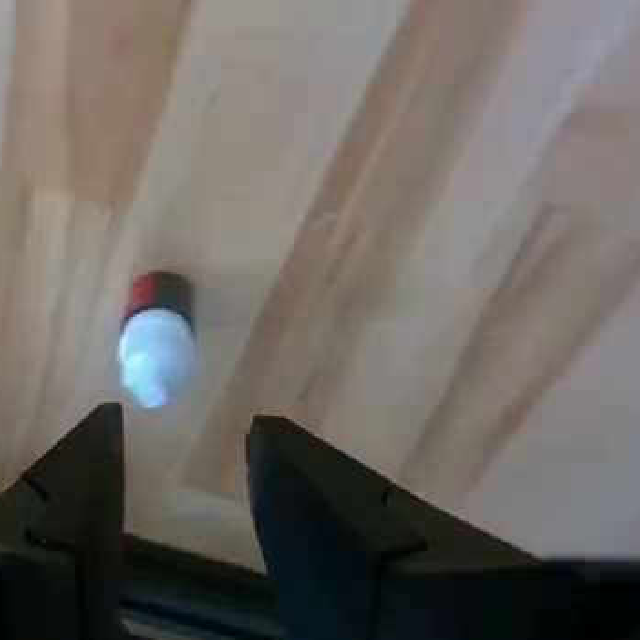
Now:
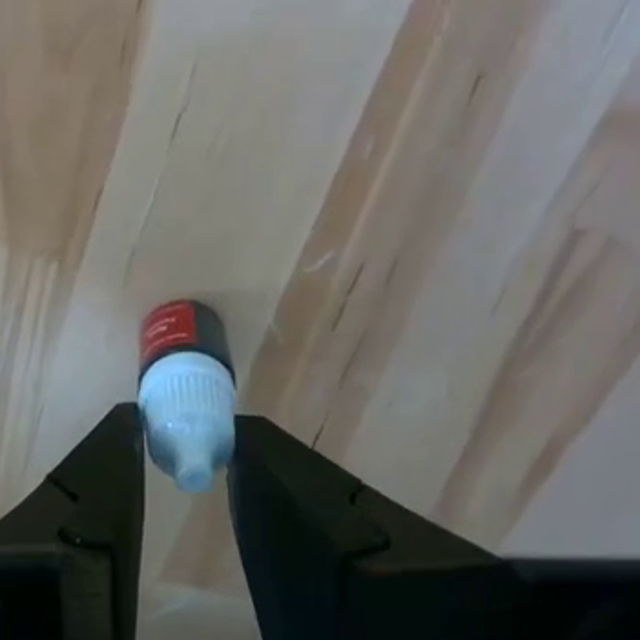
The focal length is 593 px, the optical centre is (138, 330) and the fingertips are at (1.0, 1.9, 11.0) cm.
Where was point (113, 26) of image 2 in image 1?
[163, 23]
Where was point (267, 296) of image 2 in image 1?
[278, 246]
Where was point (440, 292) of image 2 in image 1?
[425, 255]
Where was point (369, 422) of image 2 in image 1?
[361, 360]
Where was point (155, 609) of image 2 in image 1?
[165, 510]
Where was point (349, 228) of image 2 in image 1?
[345, 197]
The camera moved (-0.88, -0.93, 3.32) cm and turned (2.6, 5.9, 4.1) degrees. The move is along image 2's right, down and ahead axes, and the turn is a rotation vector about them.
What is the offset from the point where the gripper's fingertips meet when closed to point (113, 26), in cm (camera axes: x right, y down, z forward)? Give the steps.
In image 1: (163, 23)
Lens distortion: small
Corrected for the turn = (163, 23) rotated by (-2.6, -5.9, -4.1) degrees = (81, 57)
Shift in x = 81 - 113 = -32 px
Pixels from centre = 81 - 138 = -57 px
Depth = (focal length × move right - pixels from centre × move ahead) / shift = (593 × (-0.88) - (-57) × 3.32) / (-32) = (-521.84 - (-189.24)) / (-32) = -332.6 / (-32) = 10.4 cm
Right of the camera = (x - centre x) × depth / focal length = (113 - 138) × 10.4 / 593 = -0.4 cm
Down from the camera = (y - centre y) × depth / focal length = (26 - 330) × 10.4 / 593 = -5.3 cm
From the fingertips = (right, down, depth) - fingertips = (-0.4, -5.3, 10.4) - (1.0, 1.9, 11.0) = (-1.4, -7.2, -0.6) cm
If I closed now, would that point be between the fingertips? no
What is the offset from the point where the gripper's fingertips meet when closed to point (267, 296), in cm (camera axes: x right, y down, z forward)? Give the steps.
In image 1: (278, 246)
Lens distortion: small
Corrected for the turn = (278, 246) rotated by (-2.6, -5.9, -4.1) degrees = (209, 267)
Shift in x = 209 - 267 = -58 px
Pixels from centre = 209 - 138 = 71 px
Depth = (focal length × move right - pixels from centre × move ahead) / shift = (593 × (-0.88) - 71 × 3.32) / (-58) = (-521.84 - 235.72) / (-58) = -757.56 / (-58) = 13.1 cm
Right of the camera = (x - centre x) × depth / focal length = (267 - 138) × 13.1 / 593 = 2.8 cm
Down from the camera = (y - centre y) × depth / focal length = (296 - 330) × 13.1 / 593 = -0.8 cm
From the fingertips = (right, down, depth) - fingertips = (2.8, -0.8, 13.1) - (1.0, 1.9, 11.0) = (1.8, -2.7, 2.1) cm
If I closed now, would that point be between the fingertips? no
